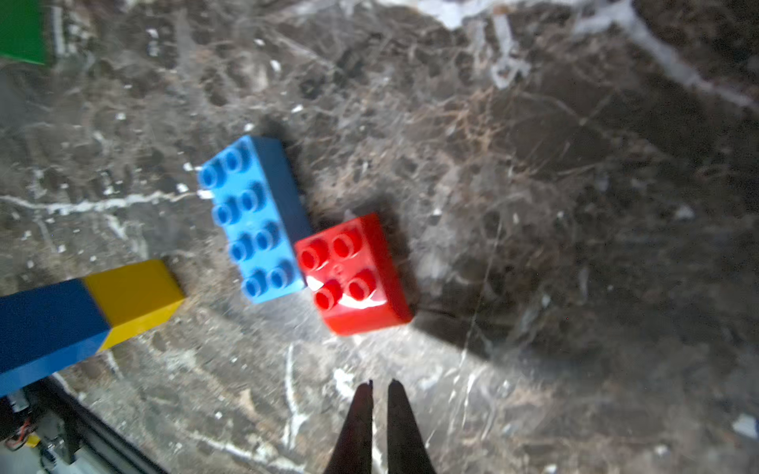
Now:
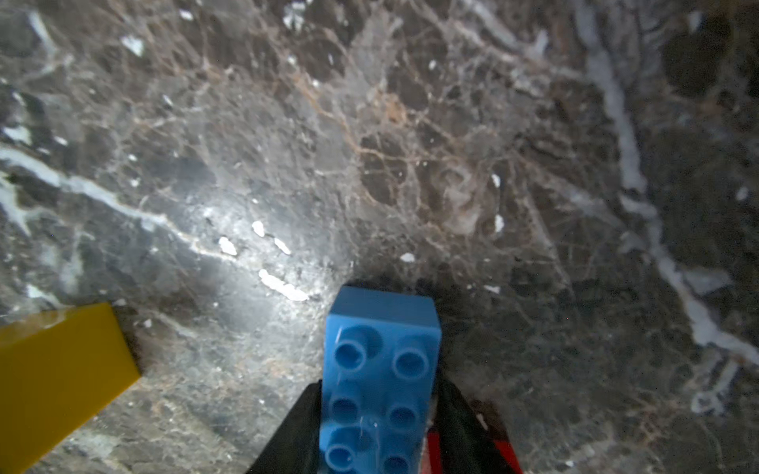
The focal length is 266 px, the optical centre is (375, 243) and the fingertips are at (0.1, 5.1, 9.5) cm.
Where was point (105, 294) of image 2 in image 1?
[156, 253]
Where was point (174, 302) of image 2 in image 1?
[179, 239]
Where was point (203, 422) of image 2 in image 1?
[219, 314]
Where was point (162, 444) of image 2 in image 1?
[211, 343]
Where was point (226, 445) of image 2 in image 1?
[236, 326]
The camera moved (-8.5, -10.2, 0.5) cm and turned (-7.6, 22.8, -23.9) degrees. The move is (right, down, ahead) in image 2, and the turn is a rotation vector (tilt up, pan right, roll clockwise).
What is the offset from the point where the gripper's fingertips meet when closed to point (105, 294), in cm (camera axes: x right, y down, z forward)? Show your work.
Same point in image 1: (156, 253)
Lens distortion: small
With the camera's turn undone = (156, 253) rotated by (7.6, -22.8, 23.9) degrees = (-104, 27)
Shift in y = 27 - 294 = -267 px
Pixels from centre = 27 - 243 = -216 px
Depth = (focal length * move down - pixels from centre * move ahead) / shift = (266 * (-10.2) - (-216) * 0.5) / (-267) = (-2713.2 - (-108)) / (-267) = -2605.2 / (-267) = 9.8 cm
Right of the camera ~ -10.0 cm
Down from the camera ~ 1.7 cm
Offset = (right, down, depth) - fingertips = (-10.0, 1.7, 9.8) - (0.1, 5.1, 9.5) = (-10.1, -3.4, 0.3) cm
Between the fingers? no
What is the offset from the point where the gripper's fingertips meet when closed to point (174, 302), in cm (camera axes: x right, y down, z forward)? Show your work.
Same point in image 1: (179, 239)
Lens distortion: small
With the camera's turn undone = (179, 239) rotated by (7.6, -22.8, 23.9) degrees = (-38, 32)
Shift in y = 32 - 302 = -270 px
Pixels from centre = 32 - 243 = -211 px
Depth = (focal length * move down - pixels from centre * move ahead) / shift = (266 * (-10.2) - (-211) * 0.5) / (-270) = (-2713.2 - (-105.5)) / (-270) = -2607.7 / (-270) = 9.7 cm
Right of the camera = (x - centre x) * depth / focal length = (174 - 375) * 9.7 / 266 = -7.3 cm
Down from the camera = (y - centre y) * depth / focal length = (302 - 243) * 9.7 / 266 = 2.2 cm
Offset = (right, down, depth) - fingertips = (-7.3, 2.2, 9.7) - (0.1, 5.1, 9.5) = (-7.4, -2.9, 0.2) cm
Between the fingers? no
